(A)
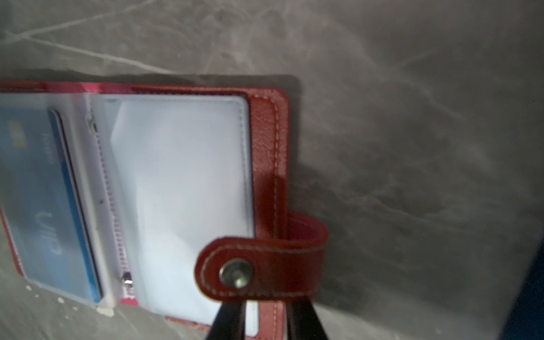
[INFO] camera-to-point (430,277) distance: 0.084 m
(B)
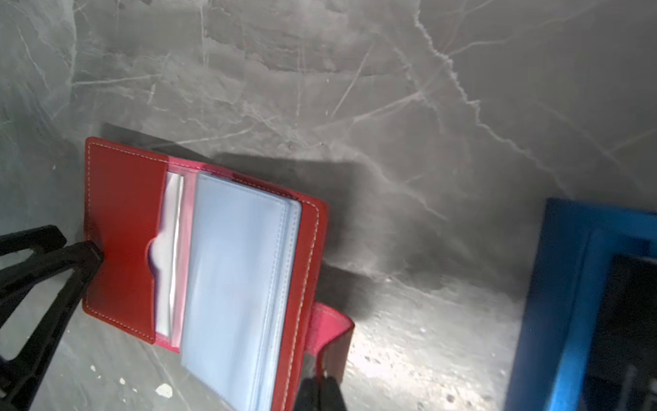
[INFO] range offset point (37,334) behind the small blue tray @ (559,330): 0.056 m
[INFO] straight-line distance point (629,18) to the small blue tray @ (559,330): 0.096 m
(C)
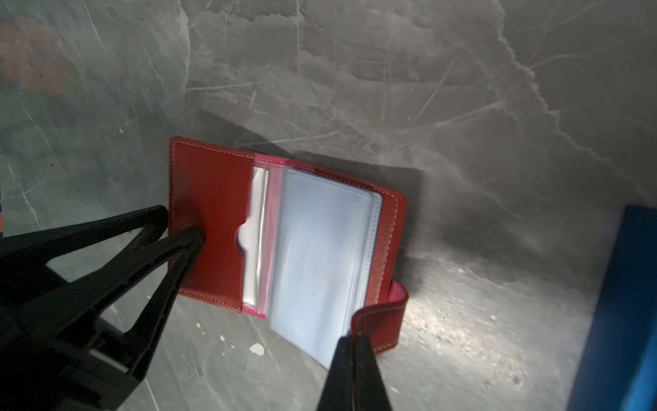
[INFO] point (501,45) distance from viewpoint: 0.105 m
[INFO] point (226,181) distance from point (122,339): 0.093 m
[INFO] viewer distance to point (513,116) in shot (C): 0.107 m
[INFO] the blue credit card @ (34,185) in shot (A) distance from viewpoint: 0.102 m
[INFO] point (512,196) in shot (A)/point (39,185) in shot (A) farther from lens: point (39,185) in shot (A)
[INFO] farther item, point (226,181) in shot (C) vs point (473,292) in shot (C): point (226,181) in shot (C)
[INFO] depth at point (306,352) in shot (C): 0.183 m
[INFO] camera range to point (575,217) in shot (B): 0.107 m
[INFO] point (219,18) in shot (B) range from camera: 0.156 m
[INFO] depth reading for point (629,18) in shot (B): 0.107 m
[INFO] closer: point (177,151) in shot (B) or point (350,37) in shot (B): point (350,37) in shot (B)
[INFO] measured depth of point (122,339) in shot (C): 0.155 m
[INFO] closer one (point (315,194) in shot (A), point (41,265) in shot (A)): point (315,194) in shot (A)
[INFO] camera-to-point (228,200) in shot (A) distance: 0.086 m
